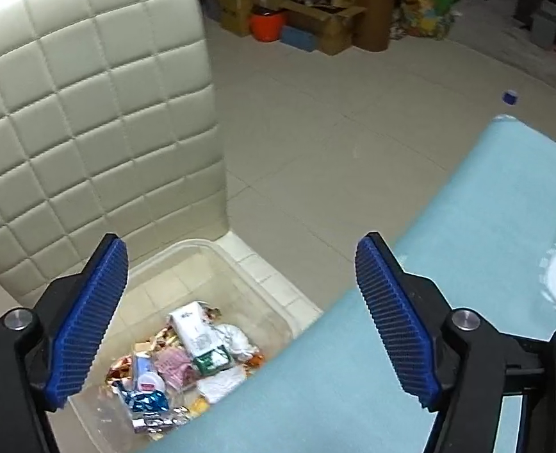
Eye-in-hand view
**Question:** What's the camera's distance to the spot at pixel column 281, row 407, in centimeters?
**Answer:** 25.7

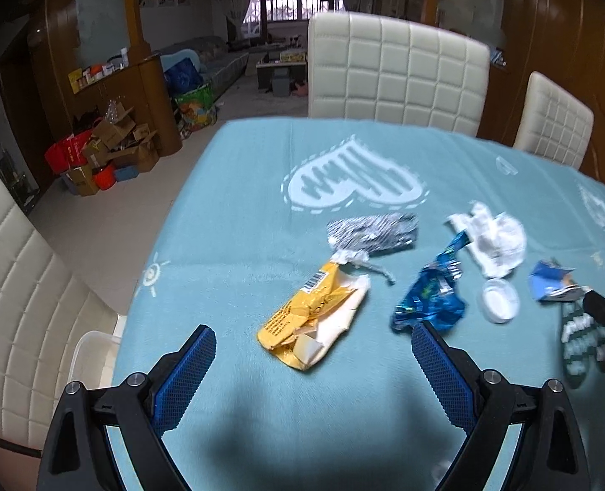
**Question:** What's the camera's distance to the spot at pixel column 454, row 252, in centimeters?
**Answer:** 17.9

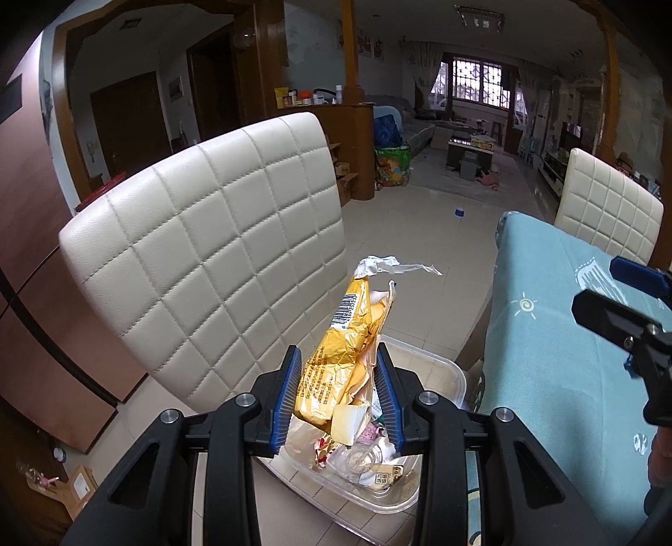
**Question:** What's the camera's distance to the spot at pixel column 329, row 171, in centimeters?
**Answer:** 38.1

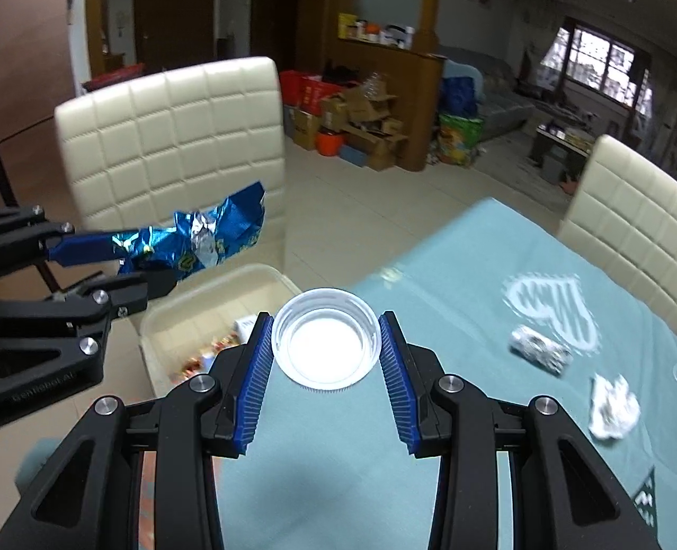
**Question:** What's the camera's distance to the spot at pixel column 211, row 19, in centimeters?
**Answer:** 285.2

